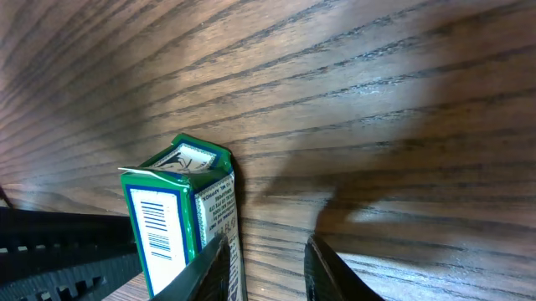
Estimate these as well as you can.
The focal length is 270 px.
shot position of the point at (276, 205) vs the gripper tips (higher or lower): higher
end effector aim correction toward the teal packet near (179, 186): 2.5 cm left, 2.8 cm up
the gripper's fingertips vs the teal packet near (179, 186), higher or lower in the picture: lower
